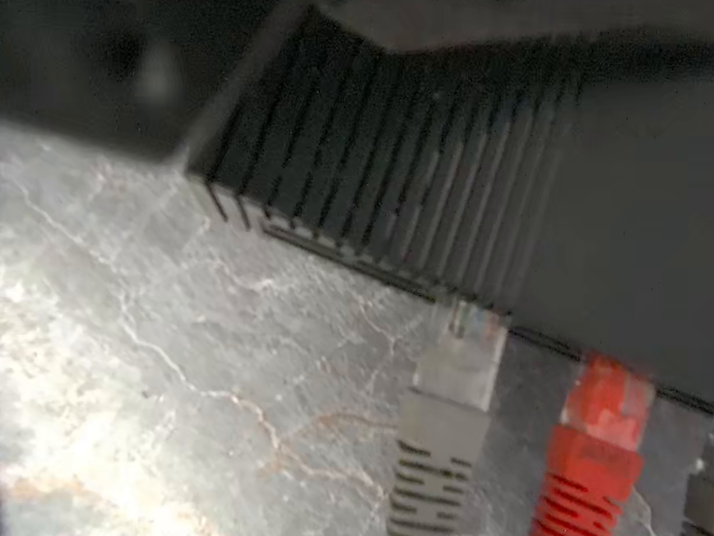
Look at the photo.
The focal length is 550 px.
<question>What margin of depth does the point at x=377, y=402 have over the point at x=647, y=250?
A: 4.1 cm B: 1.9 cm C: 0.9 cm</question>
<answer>A: 4.1 cm</answer>
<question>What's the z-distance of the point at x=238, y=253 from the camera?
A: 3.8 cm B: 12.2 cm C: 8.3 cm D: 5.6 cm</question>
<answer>B: 12.2 cm</answer>
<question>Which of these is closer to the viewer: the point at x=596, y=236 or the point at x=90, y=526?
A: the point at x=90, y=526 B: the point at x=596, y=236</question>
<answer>B: the point at x=596, y=236</answer>
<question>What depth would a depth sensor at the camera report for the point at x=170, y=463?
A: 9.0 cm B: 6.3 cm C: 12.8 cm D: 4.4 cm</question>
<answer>C: 12.8 cm</answer>
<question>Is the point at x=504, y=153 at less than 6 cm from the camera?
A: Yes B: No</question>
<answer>B: No</answer>
